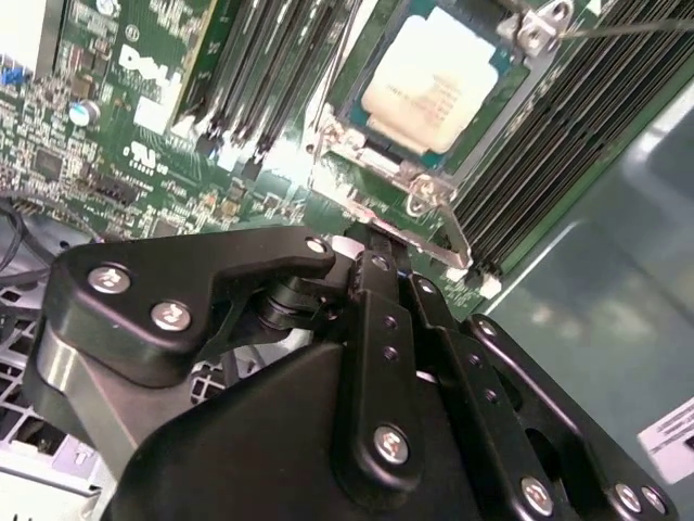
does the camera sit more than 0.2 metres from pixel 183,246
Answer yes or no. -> no
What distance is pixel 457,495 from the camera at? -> around 0.069 metres
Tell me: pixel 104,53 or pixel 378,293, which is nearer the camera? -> pixel 378,293
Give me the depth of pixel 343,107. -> around 0.178 metres
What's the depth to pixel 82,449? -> around 0.200 metres
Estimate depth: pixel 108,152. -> around 0.194 metres
